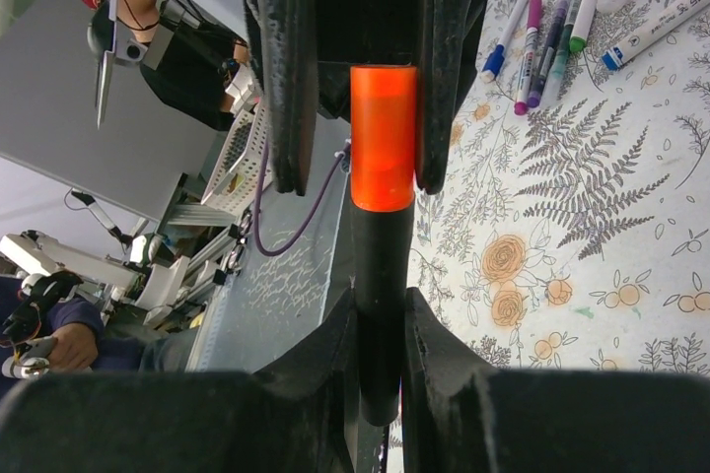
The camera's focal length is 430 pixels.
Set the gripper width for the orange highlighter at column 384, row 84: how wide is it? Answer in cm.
1.4 cm
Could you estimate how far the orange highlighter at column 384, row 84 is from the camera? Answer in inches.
3.6 in
